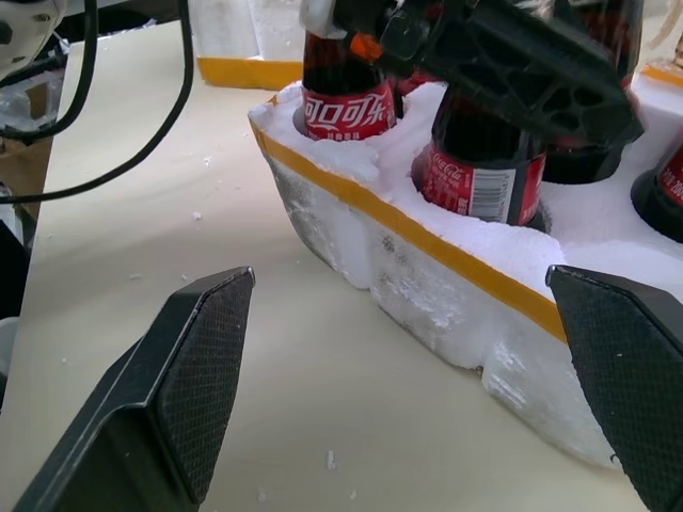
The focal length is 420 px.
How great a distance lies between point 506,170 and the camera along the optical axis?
16.4 centimetres

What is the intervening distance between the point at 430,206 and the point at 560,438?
0.125 meters

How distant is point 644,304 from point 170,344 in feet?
0.256

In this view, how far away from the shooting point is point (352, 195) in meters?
0.196

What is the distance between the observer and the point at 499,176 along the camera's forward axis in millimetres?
166

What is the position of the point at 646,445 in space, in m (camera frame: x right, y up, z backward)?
(0.050, -0.030, -0.067)

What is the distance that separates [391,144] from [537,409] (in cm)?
14.5

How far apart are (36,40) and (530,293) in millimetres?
259

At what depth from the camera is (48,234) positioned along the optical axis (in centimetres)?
35.3

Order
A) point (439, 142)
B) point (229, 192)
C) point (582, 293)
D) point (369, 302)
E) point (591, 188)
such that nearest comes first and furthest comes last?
point (582, 293) < point (439, 142) < point (591, 188) < point (369, 302) < point (229, 192)

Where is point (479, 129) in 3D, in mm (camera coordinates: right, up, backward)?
(53, 47, -155)

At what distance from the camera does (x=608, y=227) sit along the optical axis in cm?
20.8

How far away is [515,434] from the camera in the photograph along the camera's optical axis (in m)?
0.210

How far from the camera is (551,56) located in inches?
4.19

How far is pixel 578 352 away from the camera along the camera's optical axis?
0.288ft

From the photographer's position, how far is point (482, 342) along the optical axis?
0.193m

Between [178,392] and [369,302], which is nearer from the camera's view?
[178,392]

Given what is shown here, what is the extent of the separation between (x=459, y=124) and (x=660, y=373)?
4.65 inches

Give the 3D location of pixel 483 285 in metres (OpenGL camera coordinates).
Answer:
(0.057, -0.011, -0.162)

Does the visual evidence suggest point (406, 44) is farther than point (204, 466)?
Yes

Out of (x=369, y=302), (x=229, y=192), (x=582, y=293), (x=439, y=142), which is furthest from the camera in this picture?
(x=229, y=192)

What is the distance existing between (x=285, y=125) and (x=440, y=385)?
168 mm

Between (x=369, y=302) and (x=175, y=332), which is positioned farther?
(x=369, y=302)
